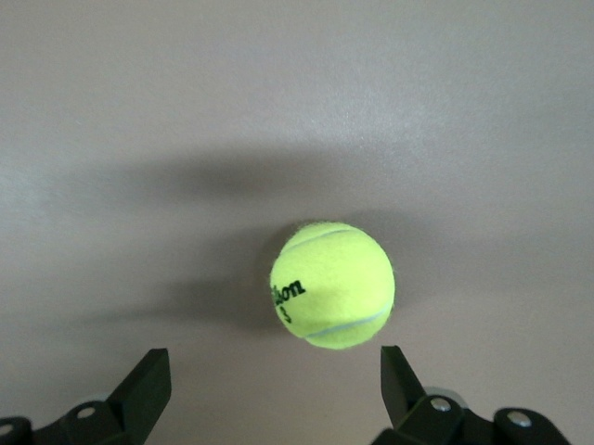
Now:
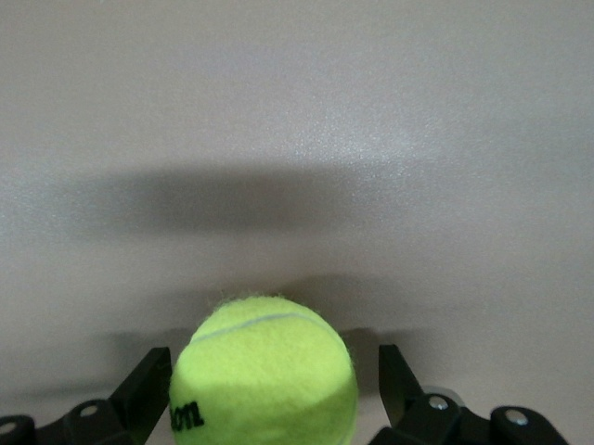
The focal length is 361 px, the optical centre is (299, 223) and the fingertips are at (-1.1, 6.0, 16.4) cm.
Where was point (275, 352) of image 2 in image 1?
[346, 249]
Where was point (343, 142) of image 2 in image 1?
[365, 121]
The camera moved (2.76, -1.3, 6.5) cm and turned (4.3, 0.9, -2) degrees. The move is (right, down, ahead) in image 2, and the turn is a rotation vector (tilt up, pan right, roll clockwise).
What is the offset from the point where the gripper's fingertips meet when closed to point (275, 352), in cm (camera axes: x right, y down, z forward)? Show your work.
Same point in image 1: (346, 249)
Lens distortion: small
Without the rotation = (346, 249) rotated by (-4.3, -0.9, 2) degrees = (339, 278)
Disparity in y = 278 − 352 = -74 px
Pixels from centre = 278 − 223 = 55 px
Depth = (focal length × move down − pixels from centre × move ahead) ÷ disparity = (361 × (-1.3) − 55 × 6.5) ÷ (-74) = (-469.3 − 357.5) ÷ (-74) = -826.8 ÷ (-74) = 11.2 cm
Right of the camera = (x − centre x) × depth ÷ focal length = (275 − 299) × 11.2 ÷ 361 = -0.7 cm
Down from the camera = (y − centre y) × depth ÷ focal length = (352 − 223) × 11.2 ÷ 361 = 4.0 cm
From the fingertips = (right, down, depth) − fingertips = (-0.7, 4.0, 11.2) − (-1.1, 6.0, 16.4) = (0.4, -2.0, -5.2) cm
If I closed now, would that point be between the fingertips? no
